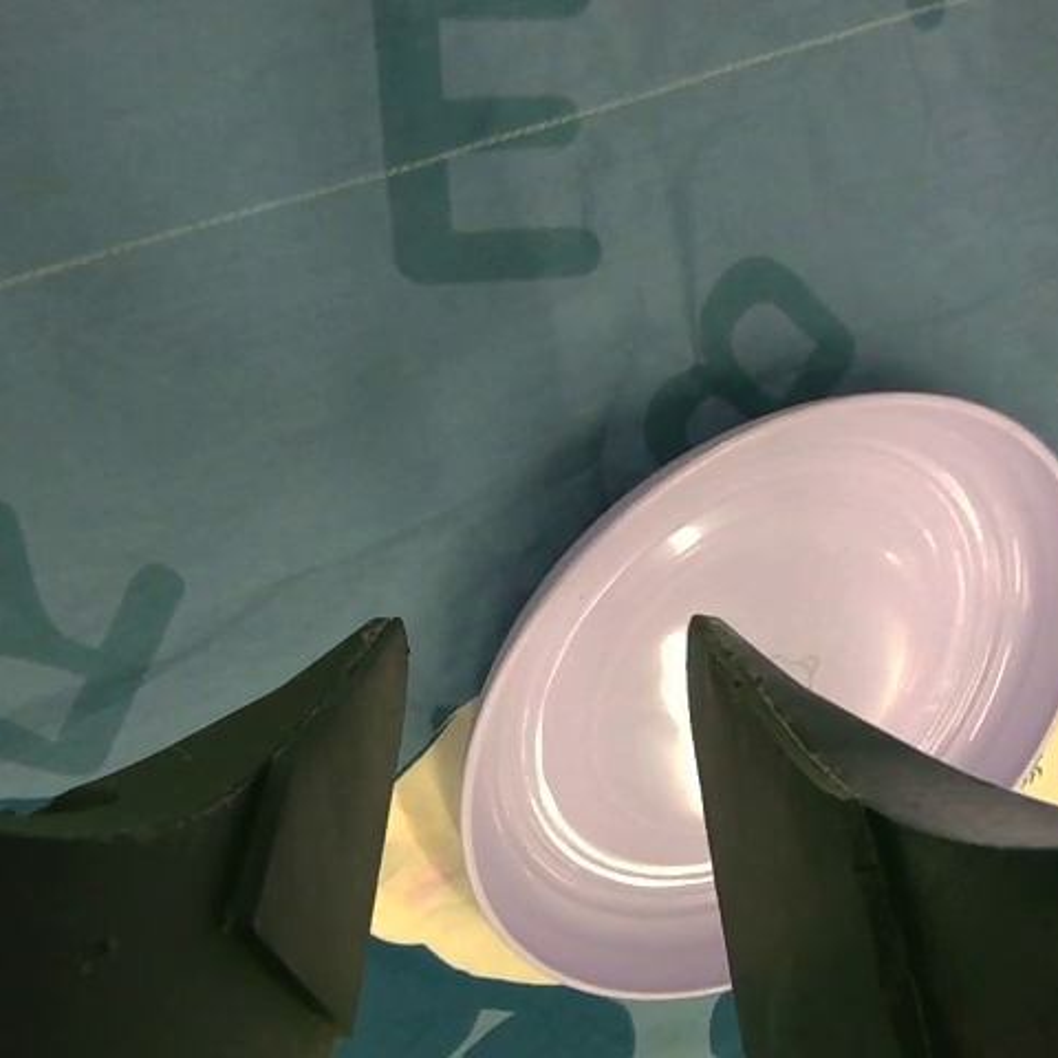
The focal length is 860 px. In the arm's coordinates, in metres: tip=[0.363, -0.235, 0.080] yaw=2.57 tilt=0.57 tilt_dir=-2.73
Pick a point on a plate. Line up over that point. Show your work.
Plate: at (814, 660)
Where the gripper would land: (459, 516)
Error right in the picture ~ 0.107 m
Error up in the picture ~ -0.061 m
Picture right, in the arm's axes = (cos(yaw), sin(yaw)) = (cos(2.57), sin(2.57)) = (-0.841, 0.541)
Picture up, in the arm's axes = (-sin(yaw), cos(yaw)) = (-0.541, -0.841)
Move = error right * picture right + error up * picture up = 0.107 * (-0.841, 0.541) + (-0.061) * (-0.541, -0.841) = (-0.057, 0.109) m
New position = tip + move = (0.363, -0.235) + (-0.057, 0.109) = (0.306, -0.126) m
Length of the move = sqrt((-0.057)**2 + 0.109**2) = 0.123 m
Lined up already (within 0.02 m)? 0.123 >= 0.02, so no
